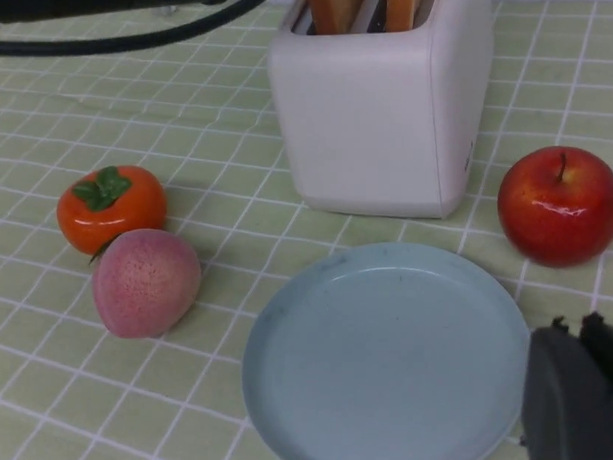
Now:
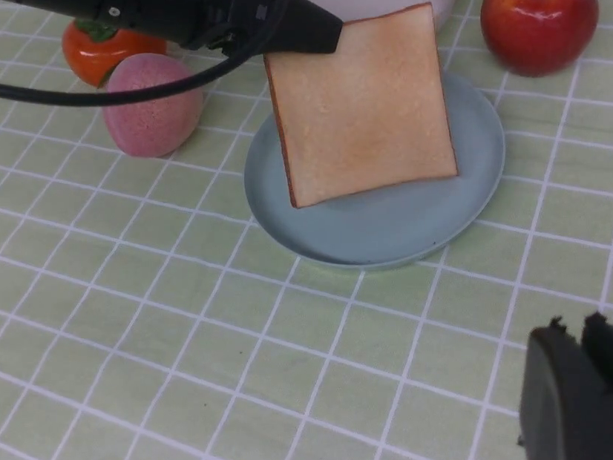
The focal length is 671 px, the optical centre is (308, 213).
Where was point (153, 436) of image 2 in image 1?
out of view
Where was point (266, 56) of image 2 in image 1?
moved
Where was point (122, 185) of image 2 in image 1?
[107, 367]
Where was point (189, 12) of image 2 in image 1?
moved
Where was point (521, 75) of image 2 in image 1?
[541, 264]
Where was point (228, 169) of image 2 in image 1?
[224, 354]
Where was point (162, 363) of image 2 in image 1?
out of view
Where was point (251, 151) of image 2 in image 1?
[251, 339]
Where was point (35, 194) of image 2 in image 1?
[10, 373]
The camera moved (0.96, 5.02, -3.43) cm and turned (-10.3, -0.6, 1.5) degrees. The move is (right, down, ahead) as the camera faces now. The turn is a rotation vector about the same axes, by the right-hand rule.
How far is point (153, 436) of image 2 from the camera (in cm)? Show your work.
Same point in image 1: out of view, so can't triangulate
Estimated depth ≈ 41.7 cm
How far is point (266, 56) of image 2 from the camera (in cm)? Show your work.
Same point in image 1: it moved, so can't triangulate
Estimated depth ≈ 42.3 cm
